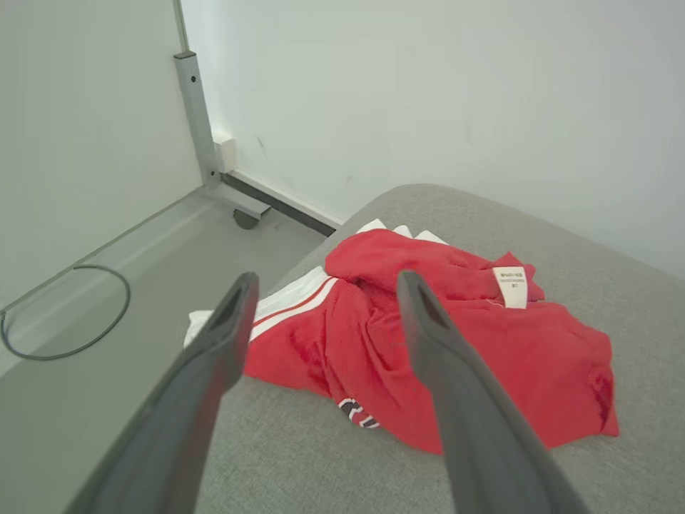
Question: Tell me the distance between the camera and the point at (71, 18). Reply in plain English.
Answer: The depth at the point at (71, 18) is 46.9 centimetres.

Question: How far away from the viewer does the point at (373, 86) sit? Reply in plain English.
Answer: From the look of it, the point at (373, 86) is 58.9 centimetres from the camera.

Question: What distance separates the point at (74, 429) from the camera? Reply in plain English.
Answer: Looking through the camera, the point at (74, 429) is about 47.2 centimetres away.

Question: Camera distance of the point at (625, 465)? Reply in plain English.
Answer: Relative to the camera, the point at (625, 465) sits at a depth of 21.2 centimetres.

Question: Tell me if the point at (26, 80) is farther away than the point at (148, 421). Reply YES or NO.
Answer: YES

Question: distance between the point at (298, 424) and the point at (148, 421)? Reply in plain English.
Answer: Straight-line distance, the point at (298, 424) to the point at (148, 421): 18.1 centimetres.

Question: Estimate depth: the point at (298, 424). Reply in plain English.
Answer: The point at (298, 424) sits 22.0 centimetres from the camera.

